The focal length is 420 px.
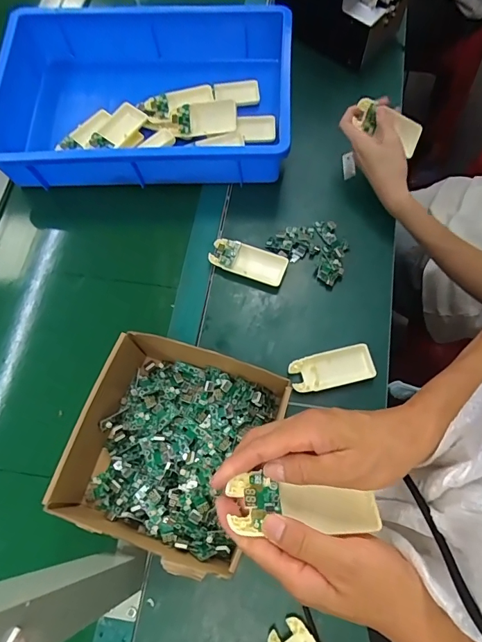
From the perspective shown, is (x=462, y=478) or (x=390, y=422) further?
(x=390, y=422)

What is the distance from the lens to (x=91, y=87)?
2.720ft

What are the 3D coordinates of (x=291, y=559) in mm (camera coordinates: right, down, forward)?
(31, 145, 247)

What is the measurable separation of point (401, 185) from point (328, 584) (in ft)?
1.637

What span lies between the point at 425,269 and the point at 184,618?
643 millimetres

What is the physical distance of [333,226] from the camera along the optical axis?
621 millimetres

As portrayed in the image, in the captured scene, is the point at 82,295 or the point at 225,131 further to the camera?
the point at 225,131

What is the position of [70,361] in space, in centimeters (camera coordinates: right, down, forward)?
(-23.1, 5.7, 58.9)

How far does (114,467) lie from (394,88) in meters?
0.787

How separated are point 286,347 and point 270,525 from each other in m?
0.305

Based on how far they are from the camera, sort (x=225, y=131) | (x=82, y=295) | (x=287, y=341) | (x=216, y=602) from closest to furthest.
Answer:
(x=216, y=602) → (x=287, y=341) → (x=82, y=295) → (x=225, y=131)

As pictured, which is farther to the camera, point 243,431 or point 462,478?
point 243,431

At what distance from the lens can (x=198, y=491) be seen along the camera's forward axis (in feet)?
1.485

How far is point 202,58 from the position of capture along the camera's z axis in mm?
788

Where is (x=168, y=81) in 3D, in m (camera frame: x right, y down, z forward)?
(-0.133, -0.445, 0.834)

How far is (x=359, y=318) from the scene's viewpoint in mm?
566

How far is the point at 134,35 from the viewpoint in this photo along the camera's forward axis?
76.9cm

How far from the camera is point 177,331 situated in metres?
0.583

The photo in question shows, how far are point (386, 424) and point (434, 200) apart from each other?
65.2 cm

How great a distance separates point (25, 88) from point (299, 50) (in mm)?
473

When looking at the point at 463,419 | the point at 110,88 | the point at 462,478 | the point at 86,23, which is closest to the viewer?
the point at 462,478

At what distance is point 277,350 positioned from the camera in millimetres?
546

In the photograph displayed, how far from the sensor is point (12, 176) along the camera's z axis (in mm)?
667
